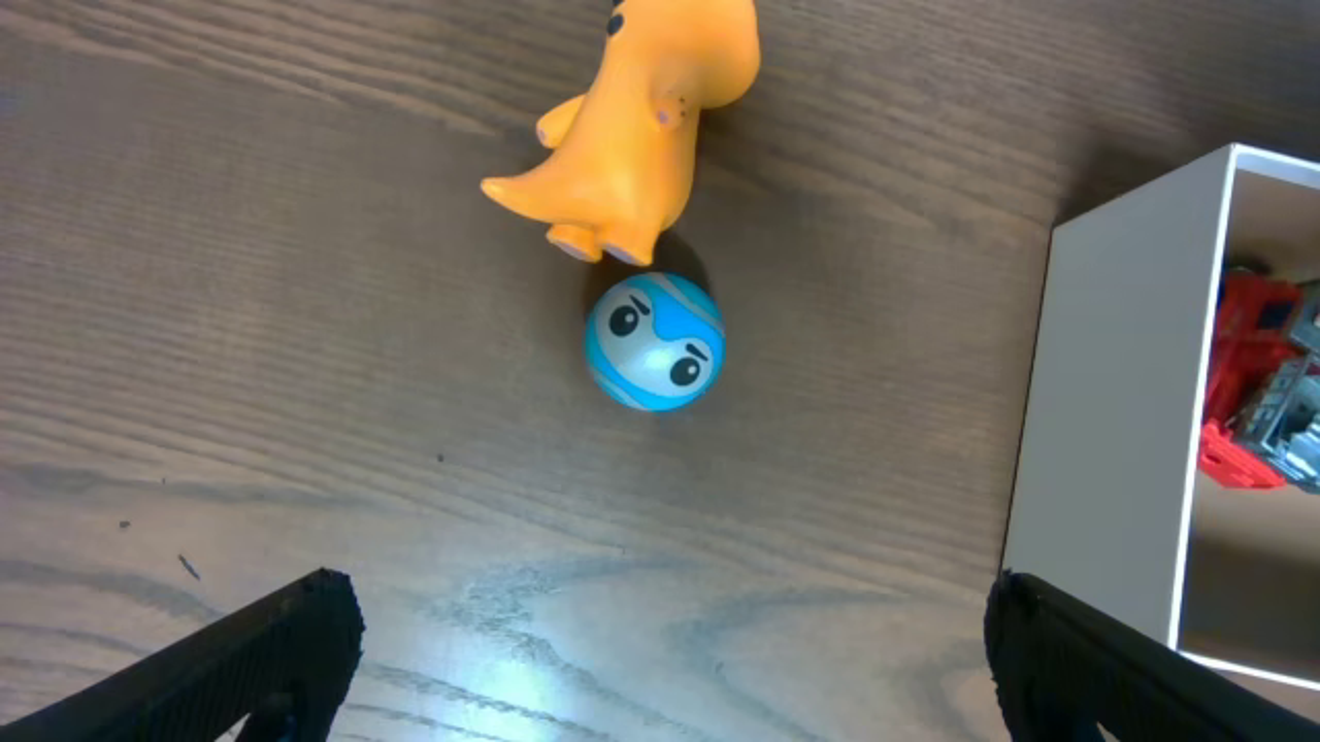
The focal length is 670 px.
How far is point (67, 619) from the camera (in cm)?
28.6
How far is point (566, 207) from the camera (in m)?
0.27
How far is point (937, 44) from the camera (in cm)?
34.7
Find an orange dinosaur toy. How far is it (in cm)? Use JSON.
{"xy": [607, 188], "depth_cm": 26.5}
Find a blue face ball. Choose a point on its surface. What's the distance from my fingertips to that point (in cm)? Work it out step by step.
Where the fingertips would meet: at (658, 608), depth ~ 9.5 cm
Blue face ball: at (652, 322), depth ~ 25.8 cm
Ahead = object depth - fingertip depth = 25.8 - 9.5 = 16.3 cm
Right of the fingertips ~ -0.4 cm
Down from the fingertips ~ -5.3 cm
Distance = sqrt(ahead**2 + right**2 + down**2) = sqrt(16.3**2 + (-0.4)**2 + (-5.3)**2) = 17.1 cm
